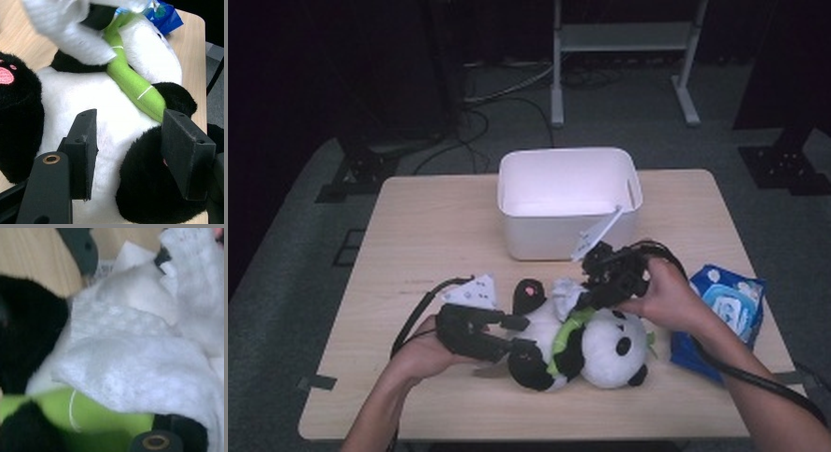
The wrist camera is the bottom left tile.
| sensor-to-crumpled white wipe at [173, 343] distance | 0.08 m |
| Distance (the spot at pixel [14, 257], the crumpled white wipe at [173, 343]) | 0.26 m |
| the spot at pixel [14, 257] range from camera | 0.32 m |
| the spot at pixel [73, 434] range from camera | 0.13 m |
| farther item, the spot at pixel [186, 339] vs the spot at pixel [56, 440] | the spot at pixel [56, 440] |
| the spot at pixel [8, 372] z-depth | 0.16 m |
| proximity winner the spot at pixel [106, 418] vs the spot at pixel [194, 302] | the spot at pixel [194, 302] |
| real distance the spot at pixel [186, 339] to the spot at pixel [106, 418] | 0.05 m |
